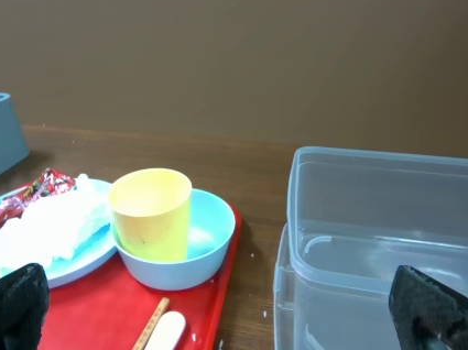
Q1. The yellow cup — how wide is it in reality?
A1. Roughly 2.5 in.

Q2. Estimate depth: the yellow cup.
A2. Roughly 13.6 in.

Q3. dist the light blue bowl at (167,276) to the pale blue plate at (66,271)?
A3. Roughly 4.4 in.

